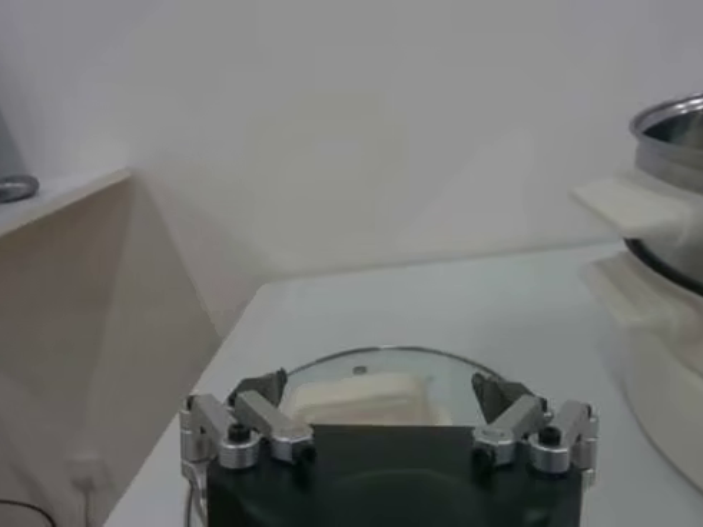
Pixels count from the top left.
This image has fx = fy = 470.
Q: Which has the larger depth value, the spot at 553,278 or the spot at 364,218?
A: spot at 364,218
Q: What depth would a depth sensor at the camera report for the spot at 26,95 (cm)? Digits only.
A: 67.2
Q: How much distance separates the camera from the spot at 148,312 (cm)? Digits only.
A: 78.8
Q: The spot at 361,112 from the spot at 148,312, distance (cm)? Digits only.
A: 48.0
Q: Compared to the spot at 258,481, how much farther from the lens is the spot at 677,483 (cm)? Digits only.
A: 16.4
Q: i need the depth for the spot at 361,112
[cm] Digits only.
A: 61.4
